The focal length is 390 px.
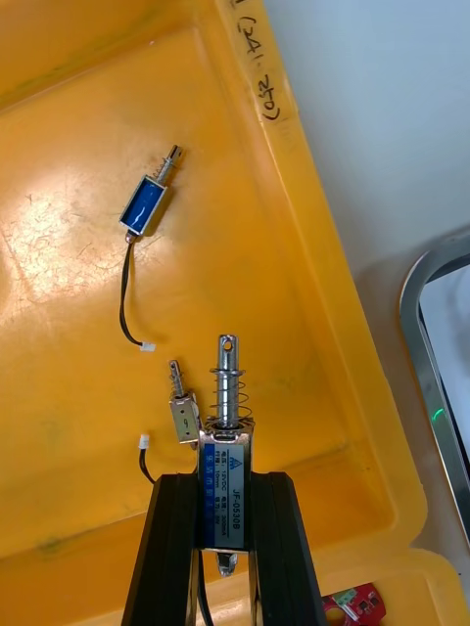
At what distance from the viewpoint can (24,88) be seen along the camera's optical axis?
20.6cm

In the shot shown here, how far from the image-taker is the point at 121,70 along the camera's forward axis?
20.8cm

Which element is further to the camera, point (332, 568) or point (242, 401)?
point (242, 401)

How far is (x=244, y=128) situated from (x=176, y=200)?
0.177ft

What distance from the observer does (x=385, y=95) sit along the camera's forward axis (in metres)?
0.209

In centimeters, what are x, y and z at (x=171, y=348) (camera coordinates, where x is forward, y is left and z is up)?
(24.2, 3.4, -2.8)

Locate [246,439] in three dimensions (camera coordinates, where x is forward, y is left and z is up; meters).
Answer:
(0.097, -0.005, -0.034)

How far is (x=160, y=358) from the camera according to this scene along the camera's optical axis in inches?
9.58

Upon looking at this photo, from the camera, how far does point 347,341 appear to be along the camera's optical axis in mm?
170

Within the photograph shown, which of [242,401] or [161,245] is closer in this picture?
[161,245]

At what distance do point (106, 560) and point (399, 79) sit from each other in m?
0.336

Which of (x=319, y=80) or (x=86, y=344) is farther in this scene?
(x=86, y=344)

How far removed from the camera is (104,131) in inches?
8.46

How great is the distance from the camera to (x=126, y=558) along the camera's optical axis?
239mm

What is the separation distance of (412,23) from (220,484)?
9.51 inches

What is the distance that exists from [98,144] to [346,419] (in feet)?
0.726

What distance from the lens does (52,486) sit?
267 millimetres

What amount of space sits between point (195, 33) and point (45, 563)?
34.7 cm

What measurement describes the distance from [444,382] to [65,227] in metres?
0.252

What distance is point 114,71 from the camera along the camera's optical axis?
0.208 meters

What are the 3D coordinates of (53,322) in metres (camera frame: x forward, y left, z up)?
(0.240, 0.108, -0.012)
